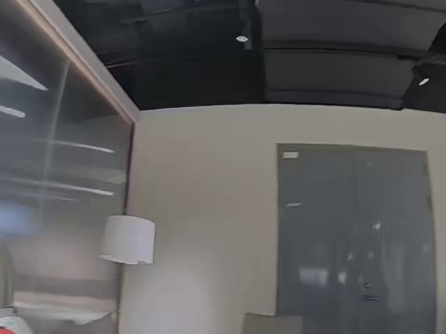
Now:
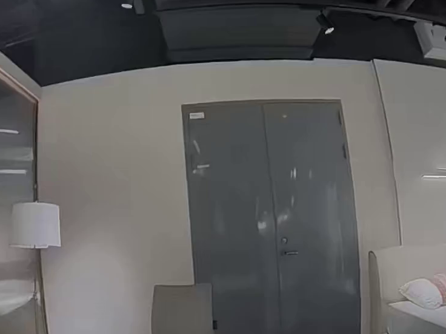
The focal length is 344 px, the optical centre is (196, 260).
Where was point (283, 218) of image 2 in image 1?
[368, 261]
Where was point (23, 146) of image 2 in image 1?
[116, 167]
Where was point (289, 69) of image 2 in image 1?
[379, 117]
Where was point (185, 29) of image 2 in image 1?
[286, 70]
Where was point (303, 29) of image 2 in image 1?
[396, 80]
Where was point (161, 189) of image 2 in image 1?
[251, 223]
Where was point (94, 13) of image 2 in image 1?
[194, 46]
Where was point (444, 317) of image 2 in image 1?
out of view
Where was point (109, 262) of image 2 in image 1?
[191, 289]
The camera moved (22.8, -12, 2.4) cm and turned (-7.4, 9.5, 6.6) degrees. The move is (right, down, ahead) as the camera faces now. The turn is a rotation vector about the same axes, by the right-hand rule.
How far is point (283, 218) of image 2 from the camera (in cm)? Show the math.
In image 1: (368, 261)
Lens distortion: too large to triangulate
Estimated depth ≈ 282.8 cm
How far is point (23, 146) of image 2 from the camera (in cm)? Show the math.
In image 1: (116, 167)
Lens distortion: too large to triangulate
Estimated depth ≈ 268.1 cm
